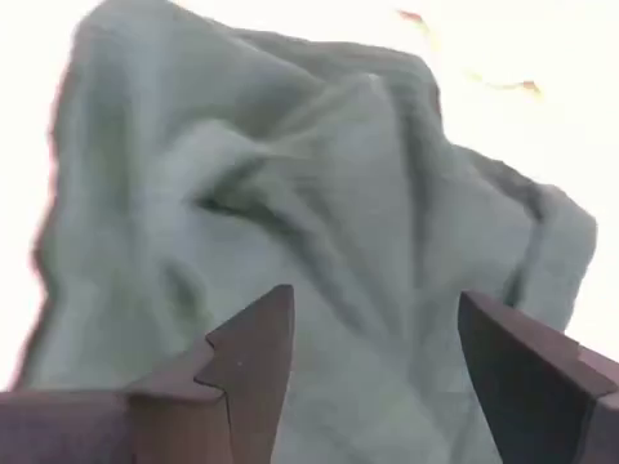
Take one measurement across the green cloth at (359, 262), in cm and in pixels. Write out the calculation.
Real size: about 23.5 cm
Edge pixels: (57, 196), (570, 308)
Size in pixels = sqrt((570 - 57)^2 + (308 - 196)^2) = 525 px
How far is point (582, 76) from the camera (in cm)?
20.6
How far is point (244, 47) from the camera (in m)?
0.176
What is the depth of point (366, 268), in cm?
16.9
